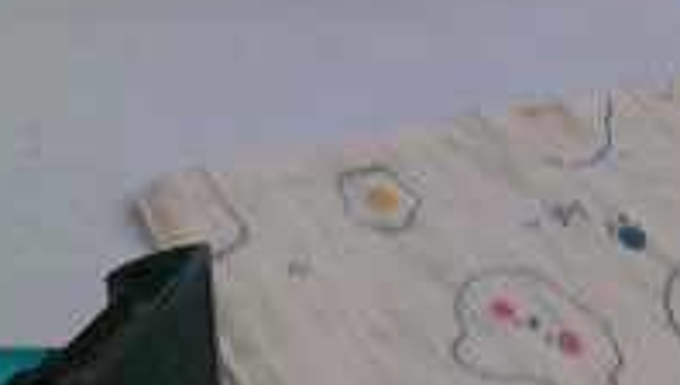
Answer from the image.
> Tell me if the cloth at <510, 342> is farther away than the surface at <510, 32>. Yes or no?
No.
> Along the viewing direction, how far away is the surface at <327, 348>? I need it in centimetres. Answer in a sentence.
The surface at <327, 348> has a depth from the camera of 19.3 cm.
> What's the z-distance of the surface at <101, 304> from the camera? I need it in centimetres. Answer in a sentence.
Relative to the camera, the surface at <101, 304> sits at a depth of 18.8 cm.
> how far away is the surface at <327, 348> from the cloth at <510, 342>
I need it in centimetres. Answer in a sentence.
In the real scene, the cloth at <510, 342> and the surface at <327, 348> are separated by 5.4 cm, point to point.
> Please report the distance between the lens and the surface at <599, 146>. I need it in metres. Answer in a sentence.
Measured from the camera, the surface at <599, 146> is 0.303 m away.
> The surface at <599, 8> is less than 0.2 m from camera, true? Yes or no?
No.
